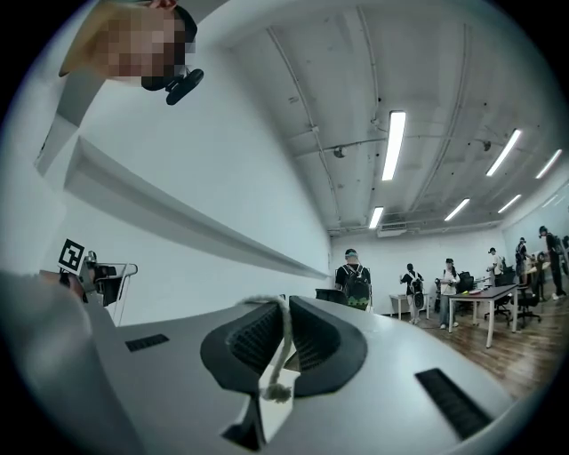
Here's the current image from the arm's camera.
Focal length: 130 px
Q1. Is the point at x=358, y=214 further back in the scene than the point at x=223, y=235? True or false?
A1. True

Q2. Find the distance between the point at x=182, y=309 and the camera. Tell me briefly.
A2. Approximately 0.549 m.

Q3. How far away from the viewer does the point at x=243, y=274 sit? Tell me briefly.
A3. I'd say 1.030 m.

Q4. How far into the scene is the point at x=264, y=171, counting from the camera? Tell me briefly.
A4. About 1.177 m.

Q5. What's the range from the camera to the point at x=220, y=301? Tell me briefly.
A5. Its depth is about 0.785 m.

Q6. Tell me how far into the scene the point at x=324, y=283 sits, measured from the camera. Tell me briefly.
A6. Approximately 4.296 m.

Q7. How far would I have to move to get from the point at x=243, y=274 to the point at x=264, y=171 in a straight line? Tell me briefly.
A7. About 0.925 m apart.

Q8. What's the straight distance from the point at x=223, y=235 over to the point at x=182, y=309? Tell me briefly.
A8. About 0.528 m.

